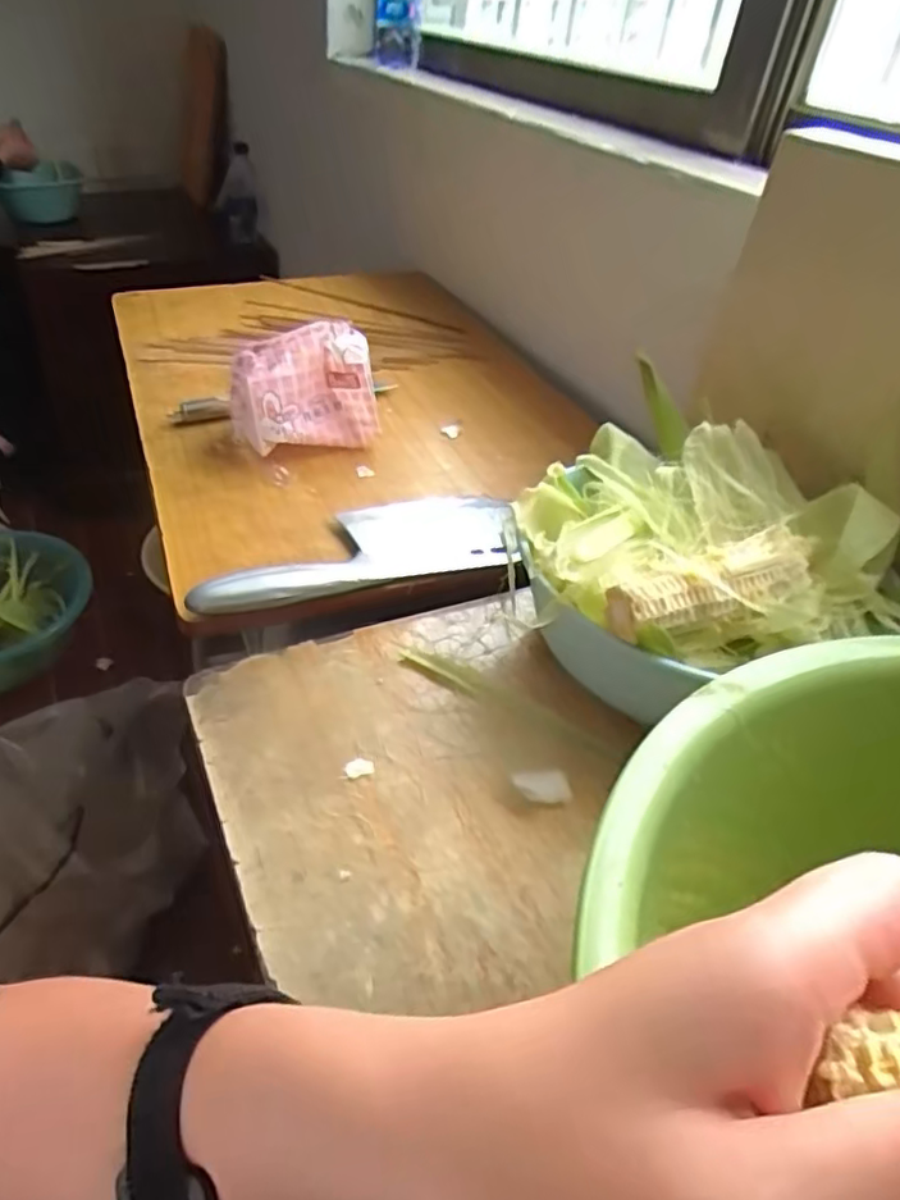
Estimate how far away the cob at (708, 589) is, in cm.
35.3
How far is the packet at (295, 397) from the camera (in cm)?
53.3
